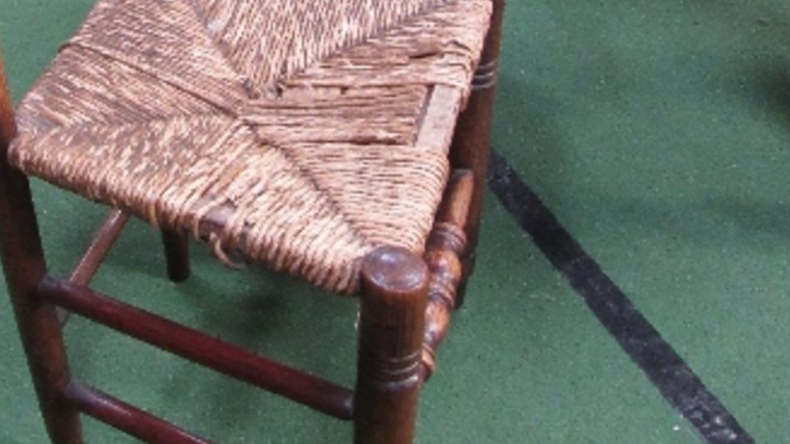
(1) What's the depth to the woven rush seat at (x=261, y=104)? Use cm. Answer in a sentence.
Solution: The woven rush seat at (x=261, y=104) appears at a camera distance of 129.4 centimetres.
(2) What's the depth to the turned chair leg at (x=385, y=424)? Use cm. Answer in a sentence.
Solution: The turned chair leg at (x=385, y=424) appears at a camera distance of 116.1 centimetres.
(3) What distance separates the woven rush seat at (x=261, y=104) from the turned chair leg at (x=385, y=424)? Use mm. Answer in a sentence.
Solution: The distance from the woven rush seat at (x=261, y=104) to the turned chair leg at (x=385, y=424) is 312 millimetres.
